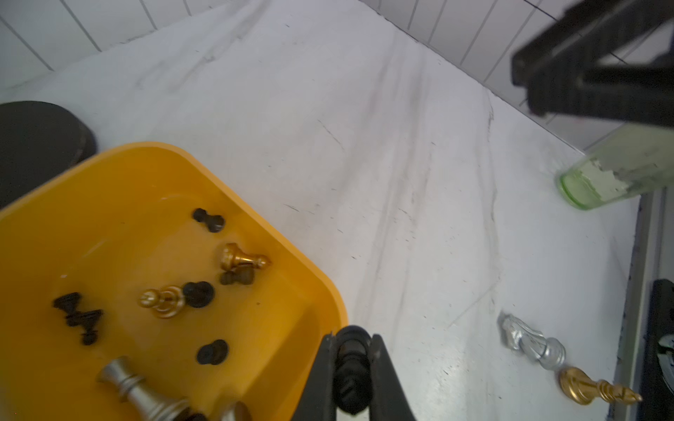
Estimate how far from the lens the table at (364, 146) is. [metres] 0.31 m from the camera.
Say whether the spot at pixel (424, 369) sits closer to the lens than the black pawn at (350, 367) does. no
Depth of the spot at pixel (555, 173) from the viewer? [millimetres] It's about 346 mm away.
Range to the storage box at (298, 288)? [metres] Its depth is about 0.22 m.
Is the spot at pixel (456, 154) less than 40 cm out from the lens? yes
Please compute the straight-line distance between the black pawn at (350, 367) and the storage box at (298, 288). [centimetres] Looks like 15 cm.
